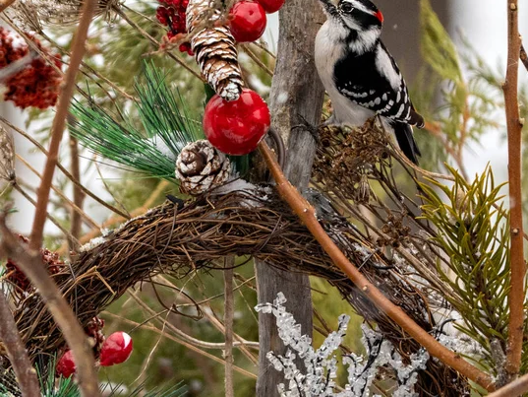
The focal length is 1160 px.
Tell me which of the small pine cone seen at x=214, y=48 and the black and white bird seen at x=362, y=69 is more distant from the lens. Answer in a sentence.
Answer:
The black and white bird is farther.
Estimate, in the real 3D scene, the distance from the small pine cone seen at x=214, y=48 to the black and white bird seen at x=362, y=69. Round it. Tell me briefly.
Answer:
Straight line: 11 inches.
